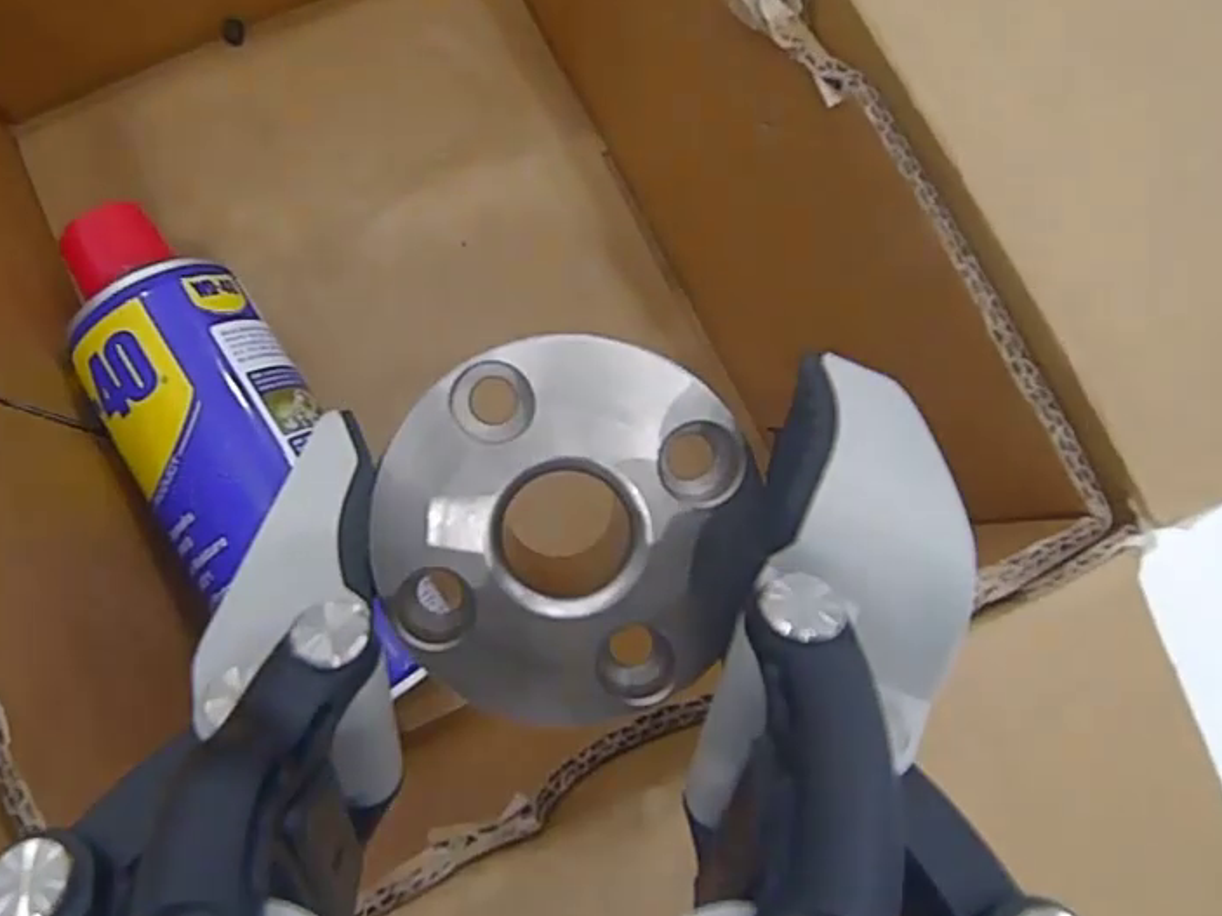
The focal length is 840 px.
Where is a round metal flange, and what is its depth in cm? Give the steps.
Position in the image: (604, 643)
Edge pixels: (565, 336), (565, 723)
Span in pixels = 723 - 336 = 387 px
Actual span: about 5.2 cm
Depth = focal length * actual span / span in pixels = 840 * 5.2 / 387 = 11.3 cm
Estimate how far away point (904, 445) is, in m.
0.096
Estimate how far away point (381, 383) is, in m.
0.326
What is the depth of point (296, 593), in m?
0.098
